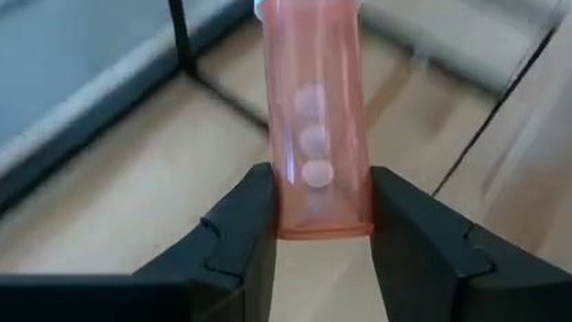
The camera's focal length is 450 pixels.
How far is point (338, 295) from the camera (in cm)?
25.6
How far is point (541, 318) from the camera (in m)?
0.05
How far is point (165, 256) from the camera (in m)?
0.07
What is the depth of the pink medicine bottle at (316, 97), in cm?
10.9
